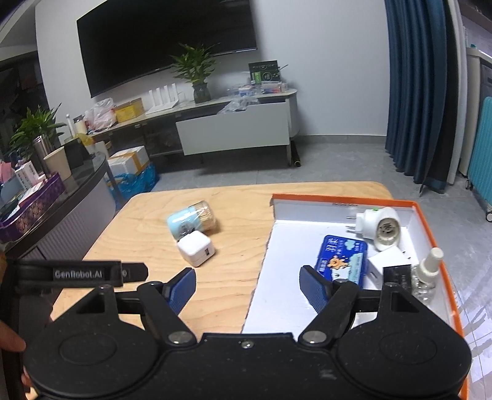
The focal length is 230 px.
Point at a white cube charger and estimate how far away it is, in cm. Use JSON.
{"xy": [195, 247], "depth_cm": 30.9}
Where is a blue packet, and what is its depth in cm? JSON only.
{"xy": [342, 257], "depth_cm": 24.9}
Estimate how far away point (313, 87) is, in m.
1.36
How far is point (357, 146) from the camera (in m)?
1.52
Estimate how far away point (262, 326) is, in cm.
23.1
